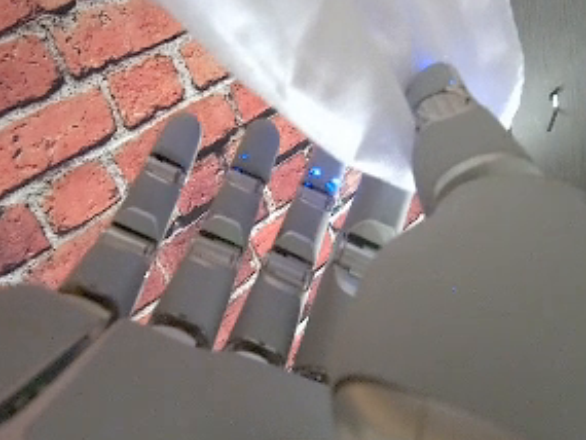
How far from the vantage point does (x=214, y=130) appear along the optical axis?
2.159ft

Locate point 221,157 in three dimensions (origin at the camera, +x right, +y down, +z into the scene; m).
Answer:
(-0.105, -0.083, 0.669)

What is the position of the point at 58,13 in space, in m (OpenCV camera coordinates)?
(-0.264, -0.213, 0.522)

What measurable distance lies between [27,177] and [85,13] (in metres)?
0.19

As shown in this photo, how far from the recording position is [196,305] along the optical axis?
115 mm

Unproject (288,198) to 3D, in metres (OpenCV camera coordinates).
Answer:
(-0.007, -0.031, 0.757)

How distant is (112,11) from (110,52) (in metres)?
0.04

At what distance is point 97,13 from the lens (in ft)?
1.79

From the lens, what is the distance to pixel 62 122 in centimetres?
53.5

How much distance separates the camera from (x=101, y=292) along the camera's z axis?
110 millimetres

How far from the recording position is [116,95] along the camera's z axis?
1.864ft

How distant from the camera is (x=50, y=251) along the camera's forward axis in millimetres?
541

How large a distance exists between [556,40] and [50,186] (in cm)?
177.2

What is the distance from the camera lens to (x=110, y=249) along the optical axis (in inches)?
4.90

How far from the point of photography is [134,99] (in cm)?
58.3
